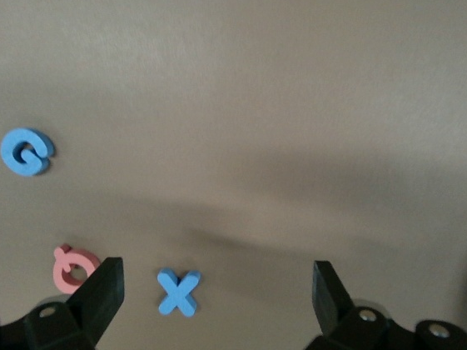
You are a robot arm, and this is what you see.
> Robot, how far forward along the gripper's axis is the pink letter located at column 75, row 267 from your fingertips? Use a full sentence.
To be level with the pink letter located at column 75, row 267, the gripper must still advance 6.6 centimeters.
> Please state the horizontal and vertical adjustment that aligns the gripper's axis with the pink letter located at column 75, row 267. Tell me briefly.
Shift 10.9 centimeters left and 2.6 centimeters down.
